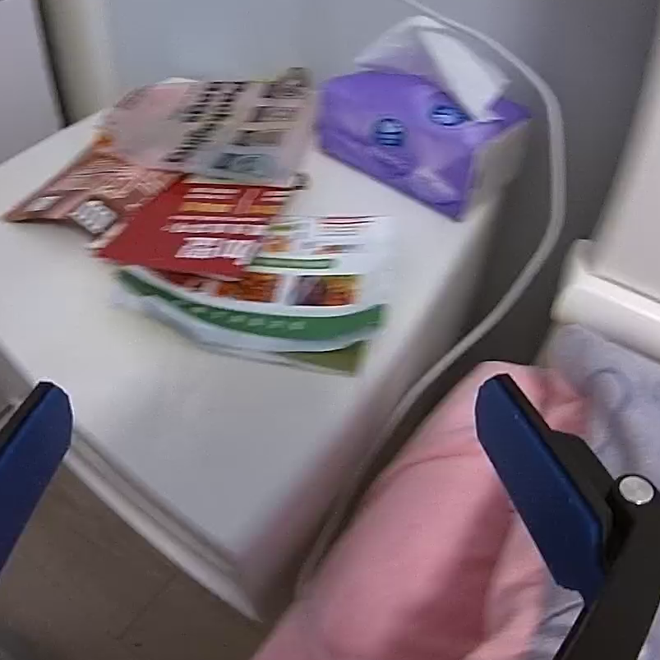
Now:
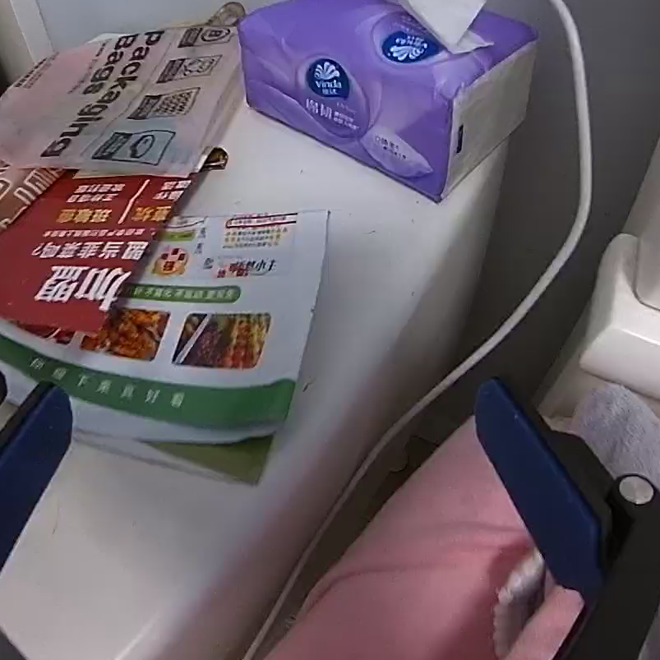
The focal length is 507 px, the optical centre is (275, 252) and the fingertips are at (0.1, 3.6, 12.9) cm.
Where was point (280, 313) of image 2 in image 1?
[368, 274]
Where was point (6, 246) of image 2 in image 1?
[138, 222]
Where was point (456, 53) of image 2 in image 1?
[479, 122]
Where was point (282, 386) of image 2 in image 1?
[373, 313]
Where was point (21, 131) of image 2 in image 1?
[137, 141]
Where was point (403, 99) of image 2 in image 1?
[441, 149]
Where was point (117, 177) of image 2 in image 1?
[228, 184]
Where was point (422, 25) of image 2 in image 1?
[457, 102]
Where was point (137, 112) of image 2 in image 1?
[239, 140]
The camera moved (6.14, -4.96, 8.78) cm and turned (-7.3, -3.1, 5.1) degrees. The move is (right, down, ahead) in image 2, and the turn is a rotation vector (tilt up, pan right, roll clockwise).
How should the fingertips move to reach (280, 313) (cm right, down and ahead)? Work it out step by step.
Match in image 1: (368, 274)
Lens distortion: small
Without the rotation = (368, 274) rotated by (7.3, 3.1, -5.1) degrees = (396, 199)
Parallax in x = 396 − 280 = 116 px
Pixels from centre = 396 − 275 = 121 px
Depth = (focal length × move right − pixels from centre × move ahead) ÷ parallax = (507 × 6.14 − 121 × 8.78) ÷ 116 = (3112.98 − 1062.38) ÷ 116 = 2050.6 ÷ 116 = 17.7 cm
Right of the camera = (x − centre x) × depth ÷ focal length = (280 − 275) × 17.7 ÷ 507 = 0.2 cm
Down from the camera = (y − centre y) × depth ÷ focal length = (313 − 252) × 17.7 ÷ 507 = 2.1 cm
From the fingertips = (right, down, depth) − fingertips = (0.2, 2.1, 17.7) − (0.1, 3.6, 12.9) = (0.1, -1.5, 4.8) cm
If I closed now, would that point be between the fingertips? no
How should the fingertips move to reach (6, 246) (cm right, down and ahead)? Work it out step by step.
Match in image 1: (138, 222)
Lens distortion: too large to triangulate
Estimated depth ≈ 22.9 cm
Right of the camera ≈ -13.5 cm
Down from the camera ≈ -0.3 cm
From the fingertips = (right, down, depth) − fingertips = (-13.5, -0.3, 22.9) − (0.1, 3.6, 12.9) = (-13.6, -3.9, 10.0) cm
If I closed now, would that point be between the fingertips? no
